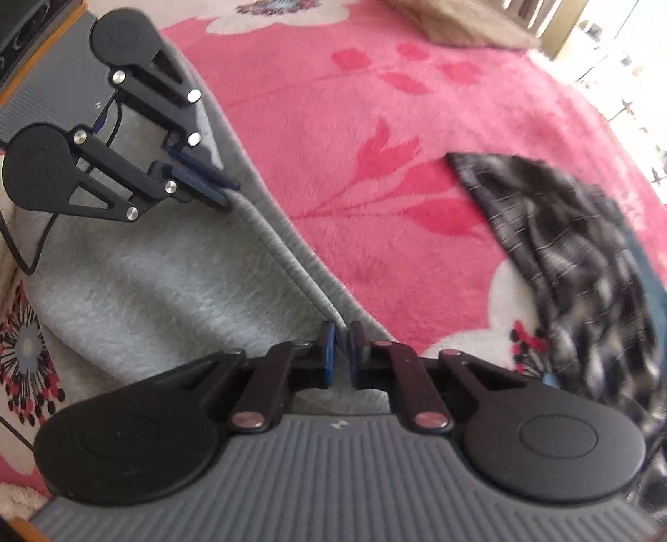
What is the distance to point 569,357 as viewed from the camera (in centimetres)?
18.8

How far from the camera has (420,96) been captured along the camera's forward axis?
0.303m

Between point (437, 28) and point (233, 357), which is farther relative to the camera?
point (437, 28)

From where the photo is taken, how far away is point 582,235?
22.4 centimetres

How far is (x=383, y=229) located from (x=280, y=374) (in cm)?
16.0

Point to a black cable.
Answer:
(29, 270)

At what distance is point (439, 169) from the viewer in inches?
9.93

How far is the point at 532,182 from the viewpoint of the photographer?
0.246m

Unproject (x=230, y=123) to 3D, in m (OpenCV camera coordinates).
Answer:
(-0.100, -0.141, 0.245)

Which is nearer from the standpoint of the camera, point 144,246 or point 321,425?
point 321,425

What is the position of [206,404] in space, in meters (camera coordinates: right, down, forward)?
(-0.031, 0.029, 0.062)

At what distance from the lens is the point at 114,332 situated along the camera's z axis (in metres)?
0.140

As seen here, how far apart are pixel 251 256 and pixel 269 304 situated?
0.031 m

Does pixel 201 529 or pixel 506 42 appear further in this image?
pixel 506 42

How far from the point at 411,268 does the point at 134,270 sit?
180 mm

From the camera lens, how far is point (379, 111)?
27.8 centimetres

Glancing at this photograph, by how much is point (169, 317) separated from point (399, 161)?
0.703 feet

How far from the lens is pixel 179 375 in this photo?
73 millimetres
